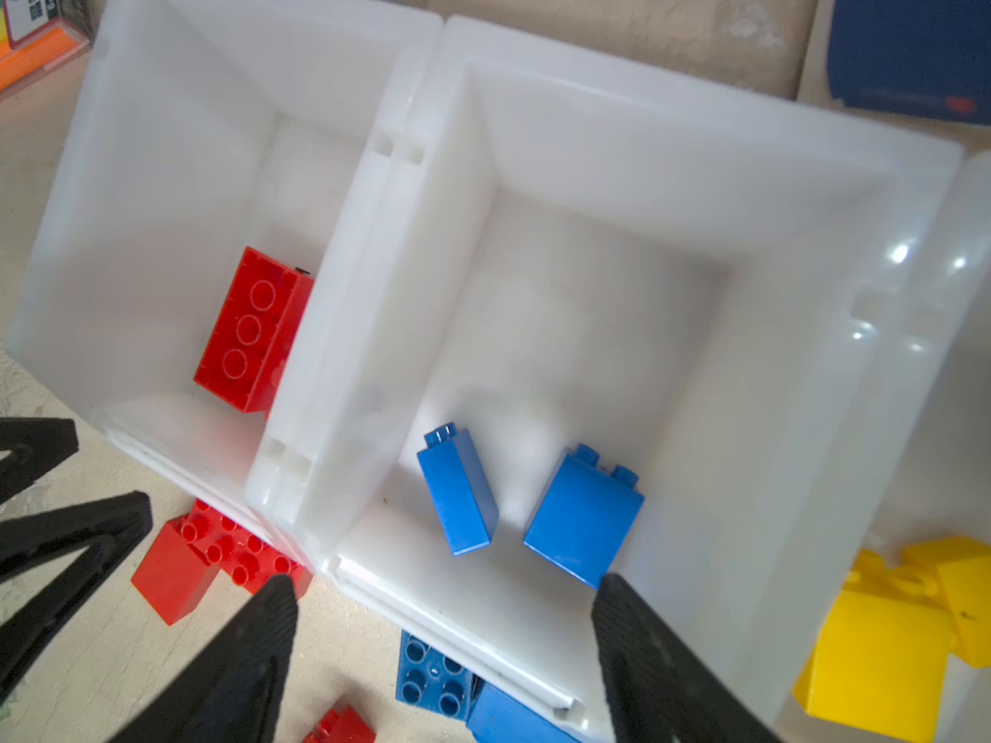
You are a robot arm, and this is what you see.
Would the yellow lego at column 871, row 679 be in the half of this photo touching the neighbouring image if the neighbour went on the left? Answer: No.
Which side of the yellow lego at column 871, row 679, right or left in the image, would need padding to protect it from a sideways knock against the blue brick at column 433, row 687? Answer: Left.
A list of the two items meant to run from left to right was accidentally written right to left. Which item heads that mistaken list, the blue brick at column 433, row 687 or the blue lego at column 590, row 506? Answer: The blue lego.
